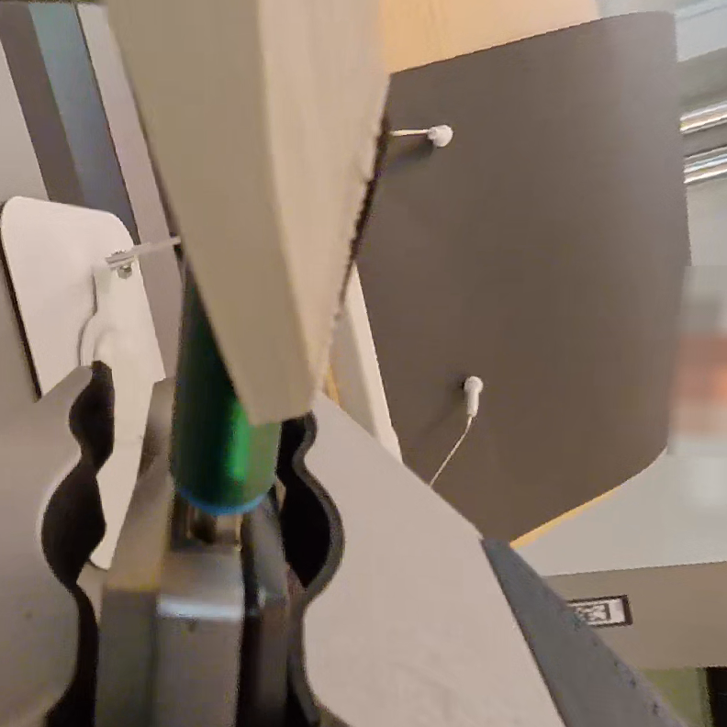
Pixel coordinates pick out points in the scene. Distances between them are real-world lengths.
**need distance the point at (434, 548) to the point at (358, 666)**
0.022 m.

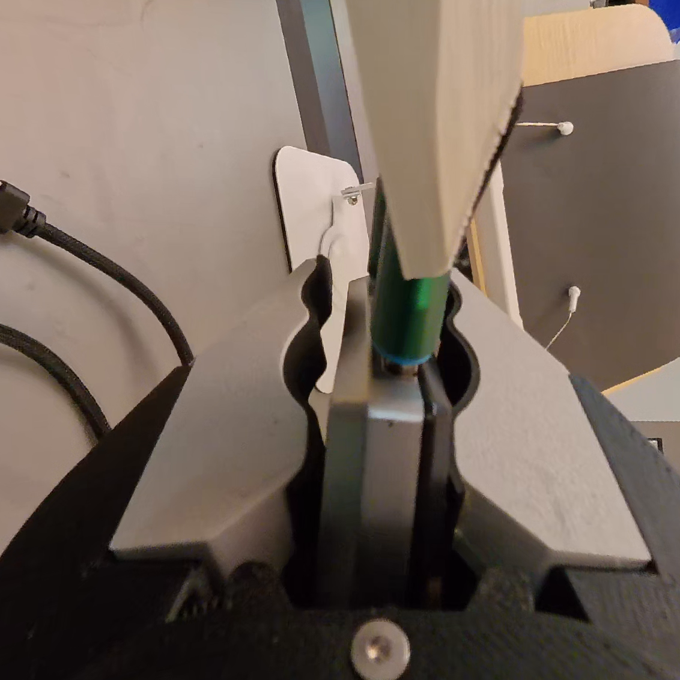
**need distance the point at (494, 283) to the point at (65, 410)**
0.298 m.

